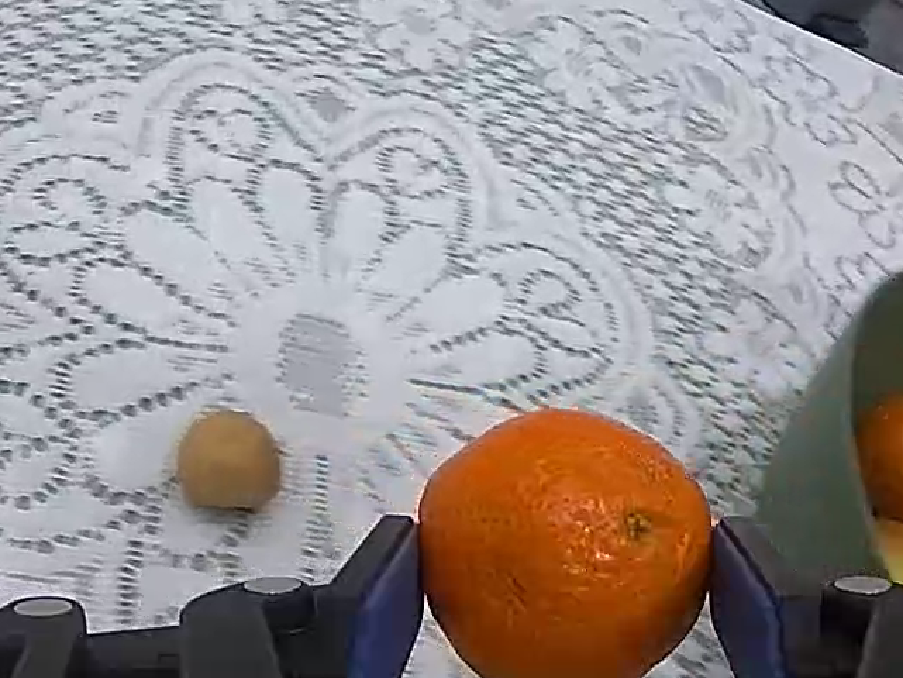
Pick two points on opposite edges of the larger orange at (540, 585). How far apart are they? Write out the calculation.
Actual span ≈ 4.2 cm
Edge pixels: (447, 639), (703, 494)
Span in pixels = √((703 − 447)² + (639 − 494)²) = 294 px
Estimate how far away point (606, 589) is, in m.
0.14
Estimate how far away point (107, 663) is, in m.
0.09
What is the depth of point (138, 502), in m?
0.25
